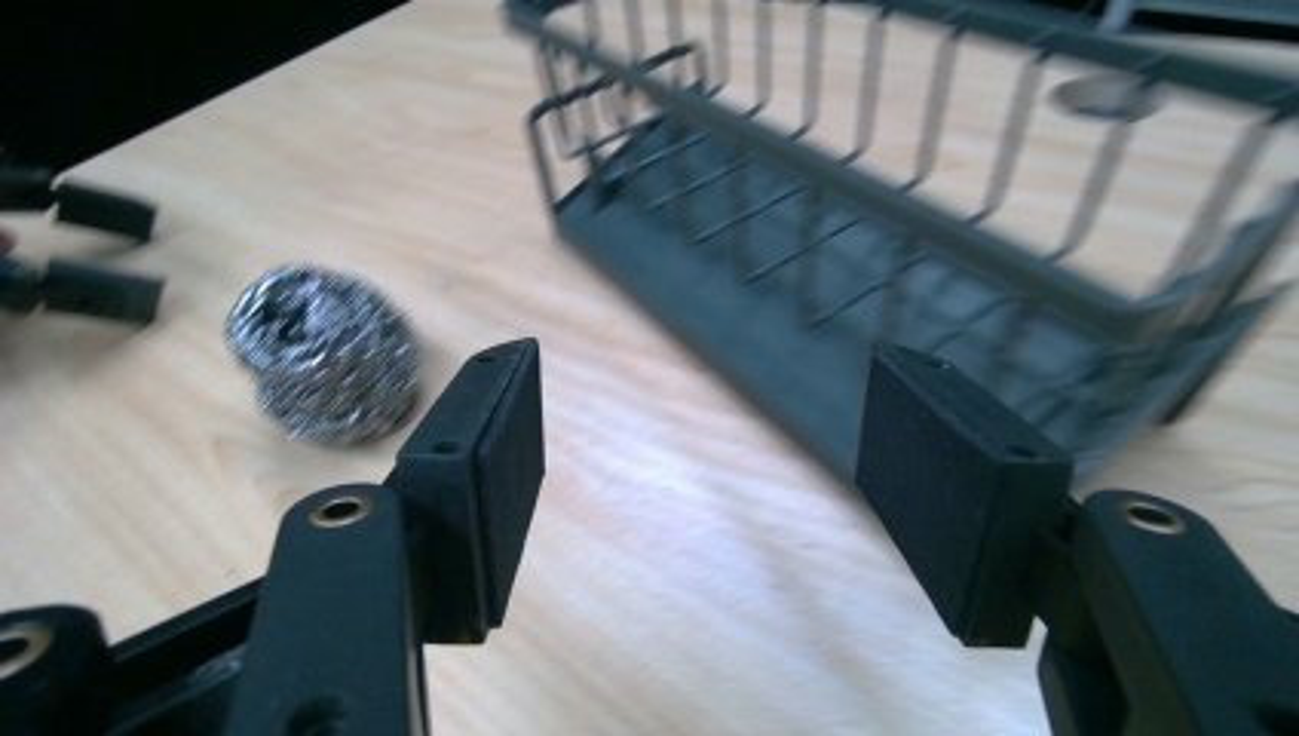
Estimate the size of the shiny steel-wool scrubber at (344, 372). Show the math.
True size ≈ 6.5 cm
Edges: (254, 282), (397, 425)
Apparent size = sqrt((397 - 254)^2 + (425 - 282)^2) = 202 px
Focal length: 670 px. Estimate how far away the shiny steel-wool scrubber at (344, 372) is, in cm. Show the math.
Distance = focal length * true size / apparent size = 670 * 6.5 / 202 = 21.6 cm
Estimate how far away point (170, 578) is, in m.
0.21
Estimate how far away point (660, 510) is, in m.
0.20
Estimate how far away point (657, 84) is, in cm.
18.2
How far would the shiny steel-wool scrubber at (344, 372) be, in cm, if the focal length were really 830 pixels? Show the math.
Distance = focal length * true size / apparent size = 830 * 6.5 / 202 = 26.7 cm
